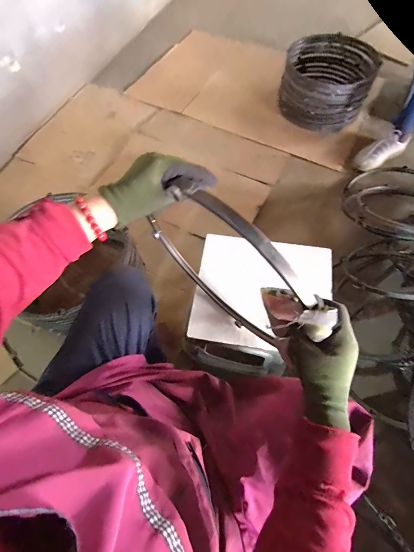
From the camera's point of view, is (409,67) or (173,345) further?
(409,67)

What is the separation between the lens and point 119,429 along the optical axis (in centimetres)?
31.7

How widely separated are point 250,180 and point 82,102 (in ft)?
3.21

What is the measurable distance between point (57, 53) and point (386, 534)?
204.9 centimetres

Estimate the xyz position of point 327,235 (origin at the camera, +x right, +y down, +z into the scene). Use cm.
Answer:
(45.3, -15.0, 105.1)

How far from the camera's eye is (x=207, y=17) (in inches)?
66.95

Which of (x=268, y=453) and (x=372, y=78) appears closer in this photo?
(x=268, y=453)

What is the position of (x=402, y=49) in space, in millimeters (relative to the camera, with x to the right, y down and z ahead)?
(1055, -1221, 1512)

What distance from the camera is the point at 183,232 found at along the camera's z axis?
1112 mm

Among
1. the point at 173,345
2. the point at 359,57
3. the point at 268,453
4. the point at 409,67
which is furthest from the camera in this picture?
the point at 409,67

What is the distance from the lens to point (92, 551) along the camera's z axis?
0.17 metres

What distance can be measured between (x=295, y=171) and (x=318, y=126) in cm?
30.6

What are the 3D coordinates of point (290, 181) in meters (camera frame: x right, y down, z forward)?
(0.359, -0.405, 1.204)

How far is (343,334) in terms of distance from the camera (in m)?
0.32

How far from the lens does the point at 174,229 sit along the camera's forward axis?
1.12 metres

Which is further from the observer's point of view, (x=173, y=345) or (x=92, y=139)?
(x=92, y=139)

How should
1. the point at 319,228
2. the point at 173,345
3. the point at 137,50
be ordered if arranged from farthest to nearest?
the point at 137,50, the point at 319,228, the point at 173,345

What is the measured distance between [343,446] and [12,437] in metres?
0.30

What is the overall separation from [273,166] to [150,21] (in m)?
1.48

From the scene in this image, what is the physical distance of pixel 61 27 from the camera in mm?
1347

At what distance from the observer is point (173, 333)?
945 mm

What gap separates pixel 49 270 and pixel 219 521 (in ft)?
1.28

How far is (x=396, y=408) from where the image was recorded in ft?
2.65
